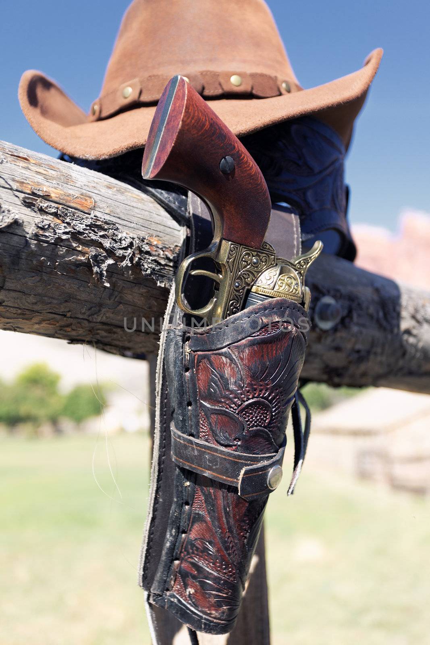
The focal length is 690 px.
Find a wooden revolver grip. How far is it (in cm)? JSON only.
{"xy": [206, 164], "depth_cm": 42.3}
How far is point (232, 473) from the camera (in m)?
0.439
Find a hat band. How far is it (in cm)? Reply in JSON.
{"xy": [199, 84], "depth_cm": 53.7}
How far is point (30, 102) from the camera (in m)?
0.597
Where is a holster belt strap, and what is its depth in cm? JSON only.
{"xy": [225, 463], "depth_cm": 43.8}
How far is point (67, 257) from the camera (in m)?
0.444
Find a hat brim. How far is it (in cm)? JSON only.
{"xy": [232, 111], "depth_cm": 51.4}
